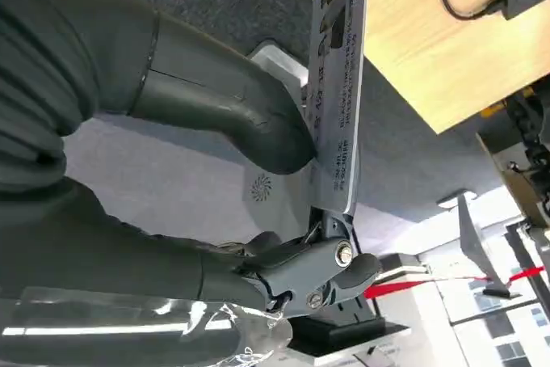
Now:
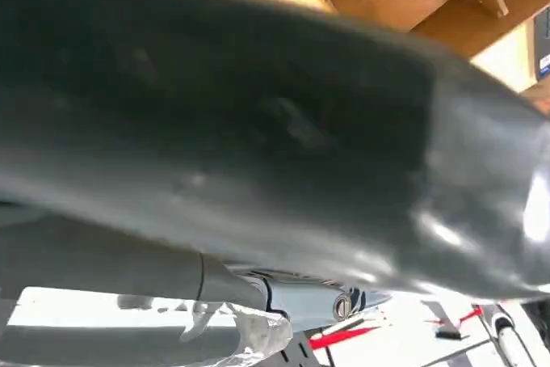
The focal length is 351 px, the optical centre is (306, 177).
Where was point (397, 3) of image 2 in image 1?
out of view
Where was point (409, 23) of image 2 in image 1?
out of view
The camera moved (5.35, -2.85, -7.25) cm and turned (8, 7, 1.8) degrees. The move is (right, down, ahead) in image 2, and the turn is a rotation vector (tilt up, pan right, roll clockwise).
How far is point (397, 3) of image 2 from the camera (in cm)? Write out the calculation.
In image 1: out of view, so can't triangulate
Depth ~ 29.2 cm
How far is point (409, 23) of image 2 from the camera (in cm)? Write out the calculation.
In image 1: out of view, so can't triangulate
Depth ~ 30.4 cm
